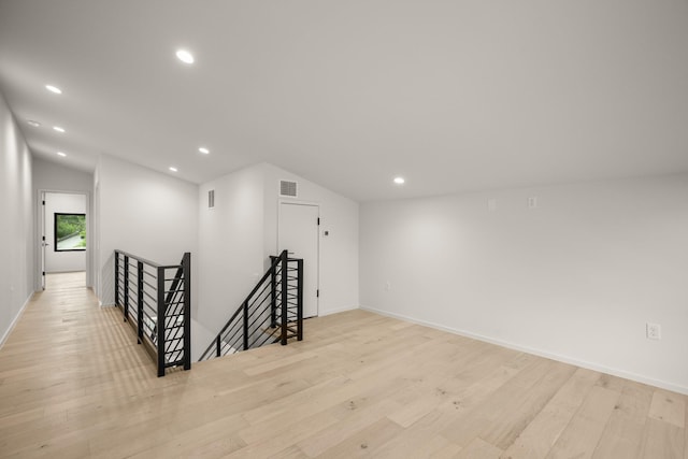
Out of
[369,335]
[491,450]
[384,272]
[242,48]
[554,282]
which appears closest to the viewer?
[491,450]

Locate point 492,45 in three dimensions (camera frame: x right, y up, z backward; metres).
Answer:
(0.90, 1.12, -1.95)

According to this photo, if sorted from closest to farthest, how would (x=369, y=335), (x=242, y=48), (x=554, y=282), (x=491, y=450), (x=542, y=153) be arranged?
(x=491, y=450), (x=242, y=48), (x=542, y=153), (x=554, y=282), (x=369, y=335)

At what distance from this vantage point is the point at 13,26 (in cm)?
254

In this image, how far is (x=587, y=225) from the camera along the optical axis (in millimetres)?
3352

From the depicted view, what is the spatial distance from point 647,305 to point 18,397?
5.44 meters

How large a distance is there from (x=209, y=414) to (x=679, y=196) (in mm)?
4323

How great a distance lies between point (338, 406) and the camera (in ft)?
8.20

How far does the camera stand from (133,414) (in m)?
2.30

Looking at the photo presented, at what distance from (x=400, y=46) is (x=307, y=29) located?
2.02 ft

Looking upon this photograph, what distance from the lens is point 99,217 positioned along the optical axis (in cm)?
614

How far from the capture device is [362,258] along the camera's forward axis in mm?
5918

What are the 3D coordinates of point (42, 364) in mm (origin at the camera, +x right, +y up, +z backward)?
(-2931, -1317, -3127)

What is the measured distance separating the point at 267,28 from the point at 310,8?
1.25ft

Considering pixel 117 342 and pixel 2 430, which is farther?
pixel 117 342

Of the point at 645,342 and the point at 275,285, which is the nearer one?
the point at 645,342

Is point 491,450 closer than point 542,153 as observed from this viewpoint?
Yes

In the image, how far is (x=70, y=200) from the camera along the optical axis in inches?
418

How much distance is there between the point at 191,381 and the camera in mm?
2811

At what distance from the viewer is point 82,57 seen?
2854 millimetres

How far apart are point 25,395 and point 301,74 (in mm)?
3382

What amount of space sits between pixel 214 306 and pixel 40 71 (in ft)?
14.3

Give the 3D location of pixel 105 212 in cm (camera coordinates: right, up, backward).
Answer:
(-451, 33, -609)
